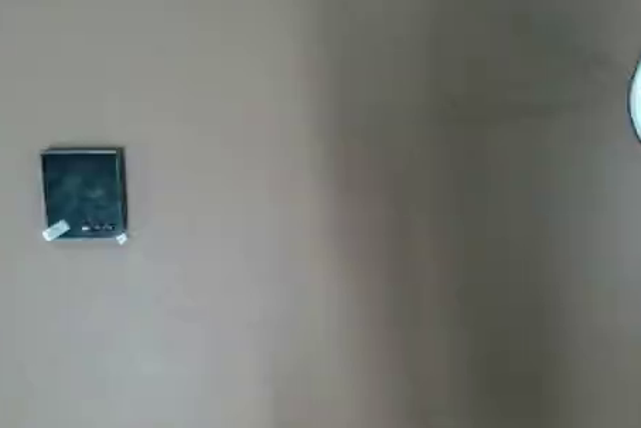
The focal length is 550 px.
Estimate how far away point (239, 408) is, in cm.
57.2
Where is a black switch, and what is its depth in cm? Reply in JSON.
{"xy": [85, 189], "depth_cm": 52.5}
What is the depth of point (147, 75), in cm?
52.1
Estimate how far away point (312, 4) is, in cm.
51.6
